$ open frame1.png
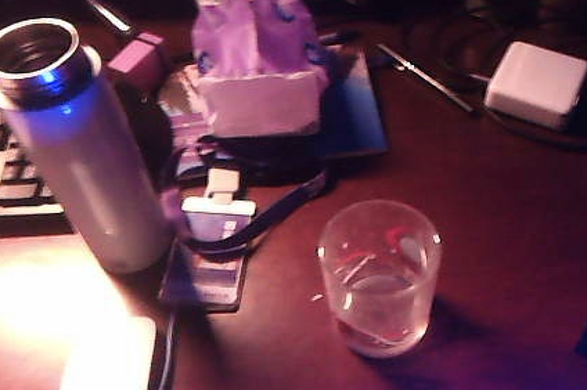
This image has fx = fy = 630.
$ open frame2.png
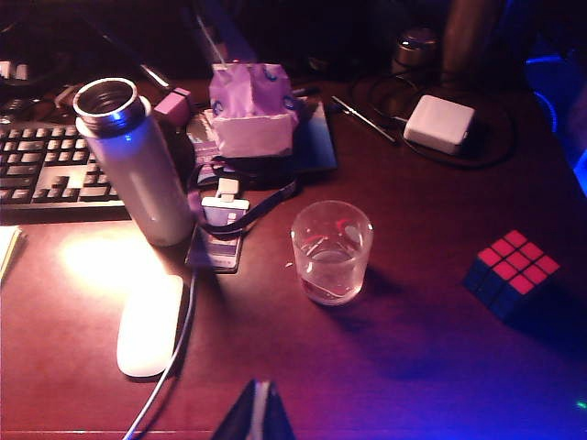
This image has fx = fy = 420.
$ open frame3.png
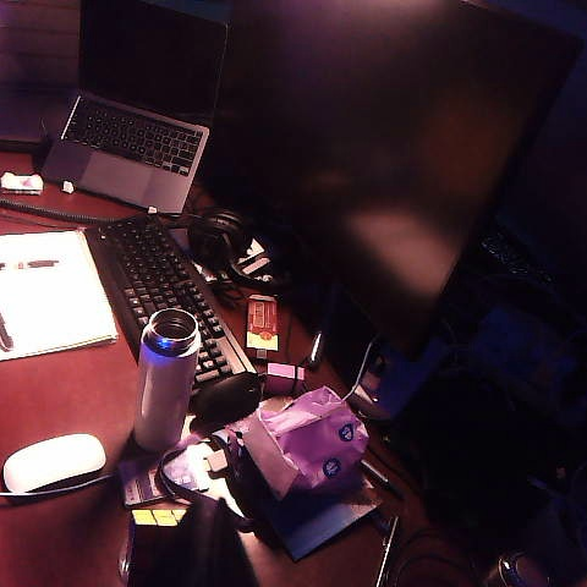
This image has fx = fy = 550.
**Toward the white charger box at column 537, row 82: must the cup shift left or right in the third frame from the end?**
right

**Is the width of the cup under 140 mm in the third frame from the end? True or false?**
true

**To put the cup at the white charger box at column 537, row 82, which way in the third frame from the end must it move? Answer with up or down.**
up

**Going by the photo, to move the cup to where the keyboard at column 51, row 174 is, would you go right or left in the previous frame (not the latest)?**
left

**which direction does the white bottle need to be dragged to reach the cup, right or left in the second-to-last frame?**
right

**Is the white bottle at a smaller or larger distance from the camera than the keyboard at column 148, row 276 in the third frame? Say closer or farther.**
closer

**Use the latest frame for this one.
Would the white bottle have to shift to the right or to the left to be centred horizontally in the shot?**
right

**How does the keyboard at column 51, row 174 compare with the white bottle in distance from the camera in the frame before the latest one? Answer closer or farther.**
farther

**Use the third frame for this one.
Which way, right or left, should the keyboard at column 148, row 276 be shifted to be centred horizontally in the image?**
right

